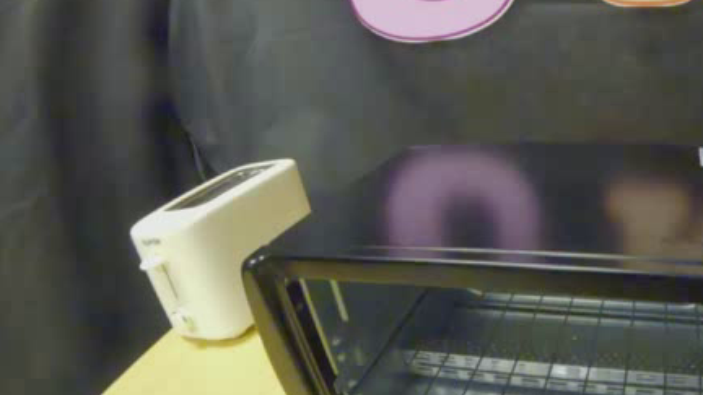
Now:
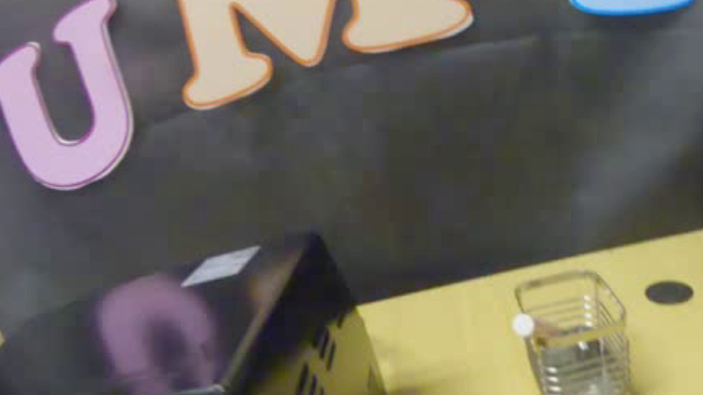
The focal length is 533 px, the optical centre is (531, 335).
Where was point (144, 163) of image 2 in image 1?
[509, 38]
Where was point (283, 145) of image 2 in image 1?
[683, 66]
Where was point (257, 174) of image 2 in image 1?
[645, 85]
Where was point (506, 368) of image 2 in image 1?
out of view
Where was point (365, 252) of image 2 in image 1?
out of view
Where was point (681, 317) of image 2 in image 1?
out of view
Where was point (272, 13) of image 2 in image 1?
out of view
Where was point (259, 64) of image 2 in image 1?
out of view
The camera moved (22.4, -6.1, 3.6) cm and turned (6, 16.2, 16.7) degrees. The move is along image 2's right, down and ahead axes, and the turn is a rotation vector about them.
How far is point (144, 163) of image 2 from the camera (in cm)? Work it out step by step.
In image 1: (509, 38)
Lens distortion: too large to triangulate
Depth by eye ≈ 54.4 cm
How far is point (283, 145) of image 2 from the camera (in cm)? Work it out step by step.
In image 1: (683, 66)
Lens distortion: too large to triangulate
Depth by eye ≈ 57.9 cm
